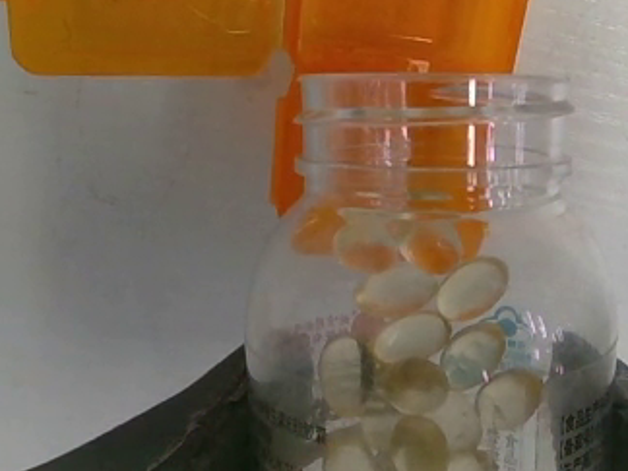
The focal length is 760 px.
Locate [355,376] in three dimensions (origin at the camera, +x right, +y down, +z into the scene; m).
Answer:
(0.005, 0.017, 0.094)

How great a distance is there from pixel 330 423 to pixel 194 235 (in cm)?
8.5

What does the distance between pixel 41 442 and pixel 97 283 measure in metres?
0.053

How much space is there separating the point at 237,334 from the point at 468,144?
0.339 feet

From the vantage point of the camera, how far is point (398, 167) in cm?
9.7

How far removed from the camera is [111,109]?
0.523ft

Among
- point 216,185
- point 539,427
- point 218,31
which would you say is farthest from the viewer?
point 216,185

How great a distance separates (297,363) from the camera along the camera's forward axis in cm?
9.9

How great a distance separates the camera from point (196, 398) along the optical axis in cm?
10.7

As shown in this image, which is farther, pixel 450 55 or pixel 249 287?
pixel 249 287

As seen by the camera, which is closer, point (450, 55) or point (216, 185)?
point (450, 55)

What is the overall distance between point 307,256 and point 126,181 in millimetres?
77

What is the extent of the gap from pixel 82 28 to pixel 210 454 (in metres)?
0.065

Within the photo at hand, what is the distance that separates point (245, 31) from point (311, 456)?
6.8cm

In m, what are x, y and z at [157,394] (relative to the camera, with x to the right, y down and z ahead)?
(-0.038, 0.039, 0.195)

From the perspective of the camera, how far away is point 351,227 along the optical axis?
0.322 feet

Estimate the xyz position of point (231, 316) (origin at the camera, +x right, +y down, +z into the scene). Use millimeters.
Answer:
(-19, 19, 183)

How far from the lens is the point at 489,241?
93mm

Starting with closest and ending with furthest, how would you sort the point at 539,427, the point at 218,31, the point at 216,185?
the point at 539,427 < the point at 218,31 < the point at 216,185

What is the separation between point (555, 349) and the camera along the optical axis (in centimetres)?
9.2

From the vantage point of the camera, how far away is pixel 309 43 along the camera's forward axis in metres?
0.129

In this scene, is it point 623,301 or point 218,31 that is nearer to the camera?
point 218,31

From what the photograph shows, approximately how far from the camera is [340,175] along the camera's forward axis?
10.1 cm
